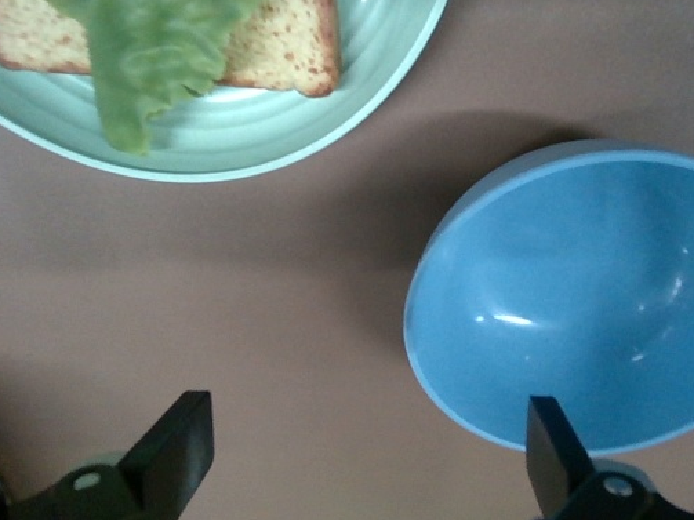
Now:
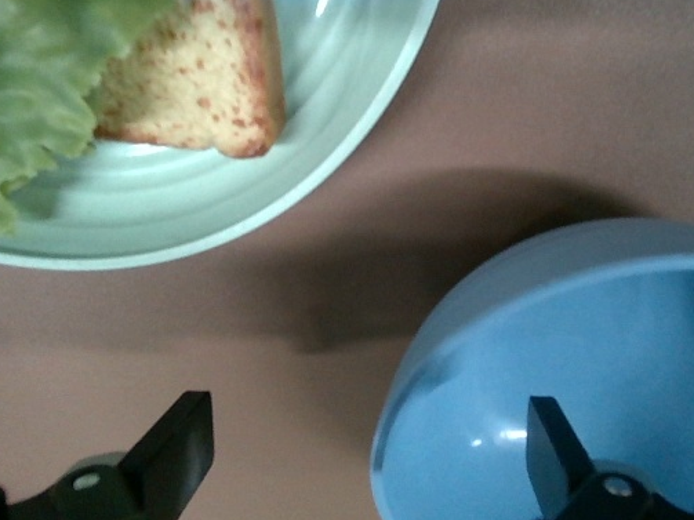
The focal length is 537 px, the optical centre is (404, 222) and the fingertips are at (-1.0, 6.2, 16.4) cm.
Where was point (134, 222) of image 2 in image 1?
[229, 149]
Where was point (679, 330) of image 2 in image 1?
[632, 225]
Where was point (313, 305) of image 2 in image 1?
[356, 224]
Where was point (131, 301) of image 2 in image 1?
[218, 215]
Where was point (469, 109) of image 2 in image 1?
[475, 65]
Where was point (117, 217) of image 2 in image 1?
[217, 146]
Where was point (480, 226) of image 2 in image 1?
[483, 157]
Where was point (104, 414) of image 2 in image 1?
[186, 320]
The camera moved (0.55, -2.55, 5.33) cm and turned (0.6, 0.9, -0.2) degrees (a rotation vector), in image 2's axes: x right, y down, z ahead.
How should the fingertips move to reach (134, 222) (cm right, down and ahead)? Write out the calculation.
In image 1: (229, 149)
Lens distortion: small
Without the rotation = (229, 149) rotated by (-0.6, -0.9, 0.2) degrees = (220, 154)
Disparity in x = 220 − 134 = 86 px
Pixels from centre = 220 − 404 = -184 px
Depth = (focal length × move right − pixels from centre × move ahead) / disparity = (537 × 0.55 − (-184) × 5.33) / 86 = (295.35 − (-980.72)) / 86 = 1276.07 / 86 = 14.8 cm
Right of the camera = (x − centre x) × depth / focal length = (134 − 404) × 14.8 / 537 = -7.4 cm
Down from the camera = (y − centre y) × depth / focal length = (222 − 222) × 14.8 / 537 = 0.0 cm
From the fingertips = (right, down, depth) − fingertips = (-7.4, 0.0, 14.8) − (-1.0, 6.2, 16.4) = (-6.4, -6.2, -1.6) cm
Between the fingers? no
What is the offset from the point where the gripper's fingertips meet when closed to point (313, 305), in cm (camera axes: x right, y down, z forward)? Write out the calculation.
In image 1: (356, 224)
Lens distortion: small
Without the rotation = (356, 224) rotated by (-0.6, -0.9, 0.2) degrees = (347, 229)
Disparity in y = 229 − 305 = -76 px
Pixels from centre = 229 − 222 = 7 px
Depth = (focal length × move down − pixels from centre × move ahead) / disparity = (537 × (-2.55) − 7 × 5.33) / (-76) = (-1369.35 − 37.31) / (-76) = -1406.66 / (-76) = 18.5 cm
Right of the camera = (x − centre x) × depth / focal length = (313 − 404) × 18.5 / 537 = -3.1 cm
Down from the camera = (y − centre y) × depth / focal length = (305 − 222) × 18.5 / 537 = 2.9 cm
From the fingertips = (right, down, depth) − fingertips = (-3.1, 2.9, 18.5) − (-1.0, 6.2, 16.4) = (-2.1, -3.3, 2.1) cm
Between the fingers? no
